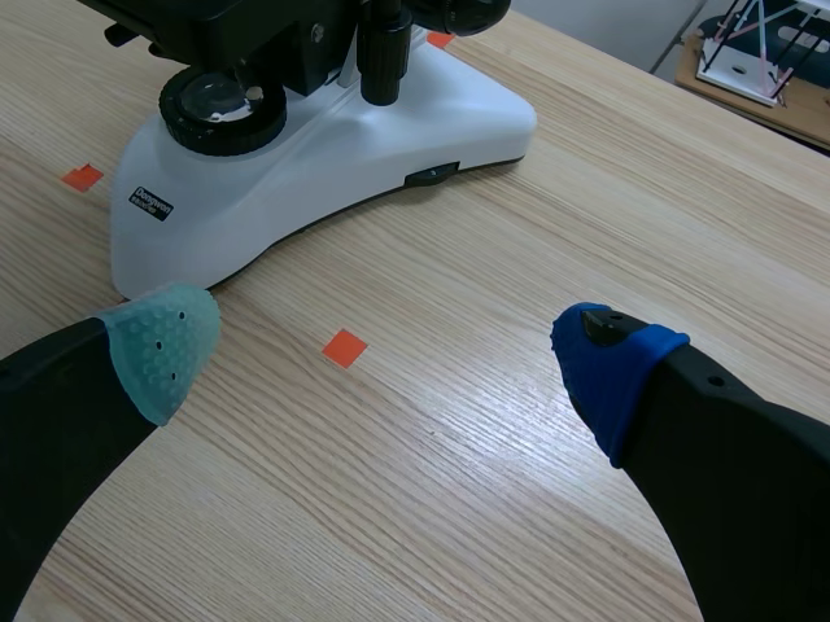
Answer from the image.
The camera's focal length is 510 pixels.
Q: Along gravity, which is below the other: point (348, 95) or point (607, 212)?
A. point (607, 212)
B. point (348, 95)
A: A
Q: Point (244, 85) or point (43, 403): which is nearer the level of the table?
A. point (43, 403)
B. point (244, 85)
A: B
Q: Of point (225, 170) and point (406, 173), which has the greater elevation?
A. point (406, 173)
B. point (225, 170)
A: B
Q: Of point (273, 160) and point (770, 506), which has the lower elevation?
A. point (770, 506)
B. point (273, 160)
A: B
